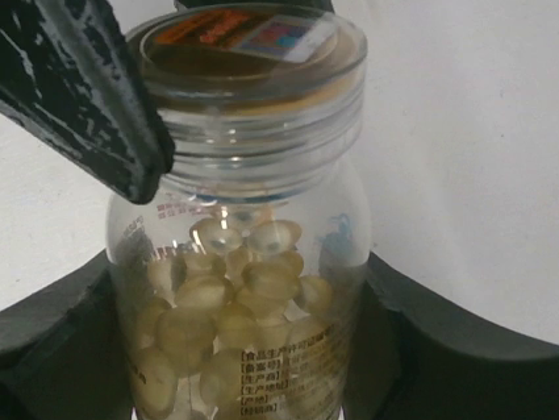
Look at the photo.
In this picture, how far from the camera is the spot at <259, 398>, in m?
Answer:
approx. 0.091 meters
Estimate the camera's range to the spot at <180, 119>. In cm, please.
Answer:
approx. 6.8 centimeters
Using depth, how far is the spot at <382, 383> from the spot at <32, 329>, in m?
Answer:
approx. 0.060 meters
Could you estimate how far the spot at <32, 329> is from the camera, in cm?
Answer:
approx. 7.5 centimeters
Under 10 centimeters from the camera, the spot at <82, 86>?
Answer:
yes
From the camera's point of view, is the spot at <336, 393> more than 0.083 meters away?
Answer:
yes
